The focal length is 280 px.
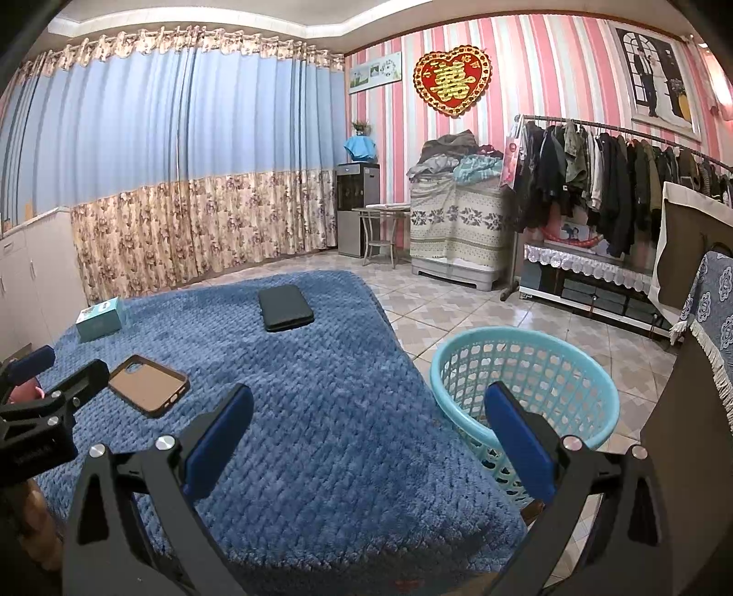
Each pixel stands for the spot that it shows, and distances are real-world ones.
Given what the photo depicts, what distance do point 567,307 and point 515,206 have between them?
831 millimetres

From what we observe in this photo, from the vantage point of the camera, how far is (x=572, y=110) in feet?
4.643

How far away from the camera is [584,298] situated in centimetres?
155.4

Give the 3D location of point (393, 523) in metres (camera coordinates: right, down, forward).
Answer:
(0.018, 0.162, 0.158)

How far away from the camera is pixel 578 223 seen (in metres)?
1.699

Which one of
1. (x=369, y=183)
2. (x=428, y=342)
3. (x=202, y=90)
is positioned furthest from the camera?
(x=369, y=183)

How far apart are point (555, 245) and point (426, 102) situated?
6.051 ft

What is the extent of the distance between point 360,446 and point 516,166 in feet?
6.385

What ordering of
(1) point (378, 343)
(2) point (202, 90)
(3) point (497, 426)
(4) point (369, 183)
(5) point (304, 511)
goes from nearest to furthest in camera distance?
(3) point (497, 426) < (5) point (304, 511) < (1) point (378, 343) < (2) point (202, 90) < (4) point (369, 183)

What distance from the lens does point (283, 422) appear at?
0.818 feet

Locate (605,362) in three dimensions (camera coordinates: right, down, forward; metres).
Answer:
(1.242, 0.324, 1.063)

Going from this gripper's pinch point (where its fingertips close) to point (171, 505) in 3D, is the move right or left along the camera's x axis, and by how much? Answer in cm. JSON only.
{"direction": "left", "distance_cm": 4.4}

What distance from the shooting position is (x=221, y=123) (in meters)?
2.009

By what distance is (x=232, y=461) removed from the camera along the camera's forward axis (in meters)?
0.200

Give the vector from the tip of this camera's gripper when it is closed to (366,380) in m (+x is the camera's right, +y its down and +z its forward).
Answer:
(-0.004, 0.054, 0.182)

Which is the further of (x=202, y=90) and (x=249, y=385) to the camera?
(x=202, y=90)

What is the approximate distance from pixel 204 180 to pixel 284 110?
1.135 metres

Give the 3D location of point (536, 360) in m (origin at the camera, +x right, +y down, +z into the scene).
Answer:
(0.267, 0.094, 0.385)

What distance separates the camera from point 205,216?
7.338 feet

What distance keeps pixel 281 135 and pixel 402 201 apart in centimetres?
147.8

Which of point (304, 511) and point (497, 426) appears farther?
point (304, 511)

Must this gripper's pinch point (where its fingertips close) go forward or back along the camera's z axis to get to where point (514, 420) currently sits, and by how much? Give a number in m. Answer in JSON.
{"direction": "back", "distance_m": 0.049}

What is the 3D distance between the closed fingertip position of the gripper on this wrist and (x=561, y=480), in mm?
95

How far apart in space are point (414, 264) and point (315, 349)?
2.128 m

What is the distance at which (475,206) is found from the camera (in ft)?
6.157

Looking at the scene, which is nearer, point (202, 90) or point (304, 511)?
point (304, 511)

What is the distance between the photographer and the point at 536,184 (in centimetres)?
146.8
